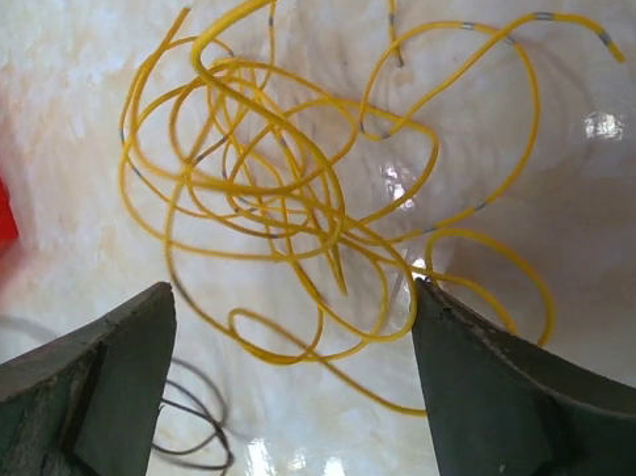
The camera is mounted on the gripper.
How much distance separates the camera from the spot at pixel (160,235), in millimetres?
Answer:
252 mm
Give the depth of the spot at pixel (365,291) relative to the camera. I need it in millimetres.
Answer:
176 mm
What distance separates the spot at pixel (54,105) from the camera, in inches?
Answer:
11.8 in
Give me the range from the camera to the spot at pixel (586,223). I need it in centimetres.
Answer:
12.6 cm
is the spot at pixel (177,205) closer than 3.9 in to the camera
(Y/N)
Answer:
N
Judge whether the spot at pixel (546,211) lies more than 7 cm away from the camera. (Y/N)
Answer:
Y
